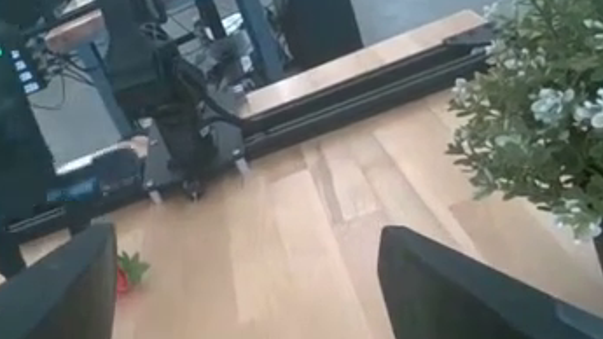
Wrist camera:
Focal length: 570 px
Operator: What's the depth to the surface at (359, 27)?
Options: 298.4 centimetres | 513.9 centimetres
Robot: 298.4 centimetres
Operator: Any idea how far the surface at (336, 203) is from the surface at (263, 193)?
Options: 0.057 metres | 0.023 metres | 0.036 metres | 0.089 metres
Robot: 0.089 metres
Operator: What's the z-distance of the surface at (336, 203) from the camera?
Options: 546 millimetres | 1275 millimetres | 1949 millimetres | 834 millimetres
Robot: 546 millimetres
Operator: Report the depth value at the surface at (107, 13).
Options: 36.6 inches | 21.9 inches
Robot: 21.9 inches
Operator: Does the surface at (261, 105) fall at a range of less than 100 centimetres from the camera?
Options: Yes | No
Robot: Yes
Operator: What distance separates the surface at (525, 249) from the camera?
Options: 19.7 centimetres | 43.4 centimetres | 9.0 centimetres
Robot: 43.4 centimetres
